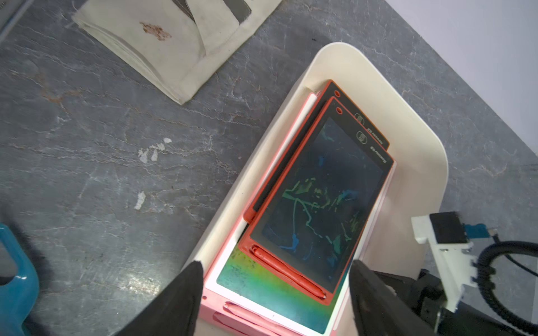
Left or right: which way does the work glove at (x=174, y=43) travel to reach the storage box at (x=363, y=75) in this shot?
right
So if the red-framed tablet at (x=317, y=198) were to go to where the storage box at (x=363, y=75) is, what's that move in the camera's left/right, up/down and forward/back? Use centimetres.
right: 6, up: 14, forward: 1
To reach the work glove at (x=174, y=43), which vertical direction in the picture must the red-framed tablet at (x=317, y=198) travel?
up
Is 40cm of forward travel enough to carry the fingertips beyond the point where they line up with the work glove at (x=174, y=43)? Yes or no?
yes
